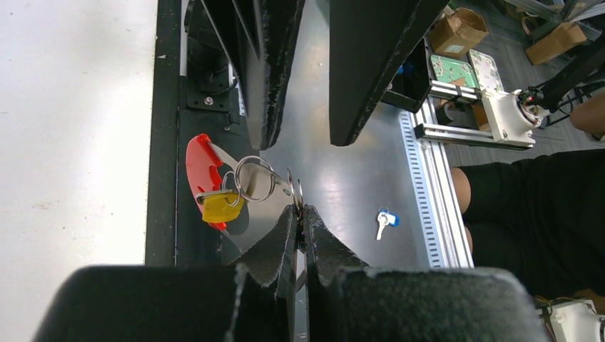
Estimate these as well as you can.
(1) How far back from the lens is the spot at pixel 210,123?
Solution: 504 millimetres.
(2) Check which of the spot at pixel 145,78 and the spot at pixel 450,74 is farther from the camera.
Solution: The spot at pixel 450,74.
(3) Tell me the depth offset from the spot at pixel 452,225 to the spot at pixel 476,152.
Solution: 1504 millimetres.
(4) what depth is the spot at pixel 121,126 at
Solution: 446 millimetres.
(5) dist the spot at pixel 210,123 to the spot at pixel 476,152?
Solution: 2156 millimetres.
(6) Please report the distance between the lens and the spot at pixel 179,38.
Solution: 529 millimetres.
(7) Say how far the spot at pixel 179,38 is from the spot at pixel 450,74.
Solution: 2258 millimetres.
